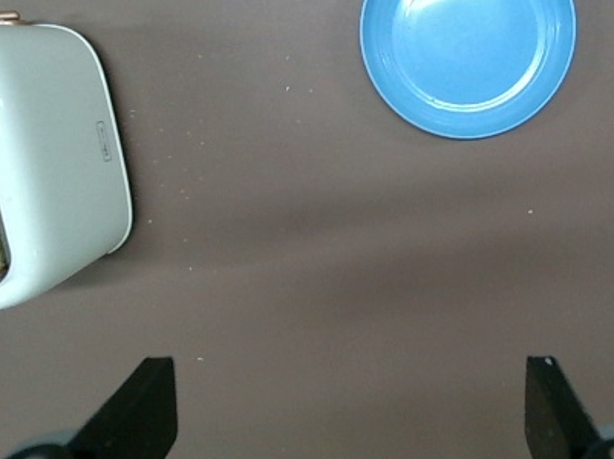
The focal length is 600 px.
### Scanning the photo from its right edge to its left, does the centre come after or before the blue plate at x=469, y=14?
after

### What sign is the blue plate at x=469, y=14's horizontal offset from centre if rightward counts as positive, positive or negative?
positive

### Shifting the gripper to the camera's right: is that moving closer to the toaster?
no

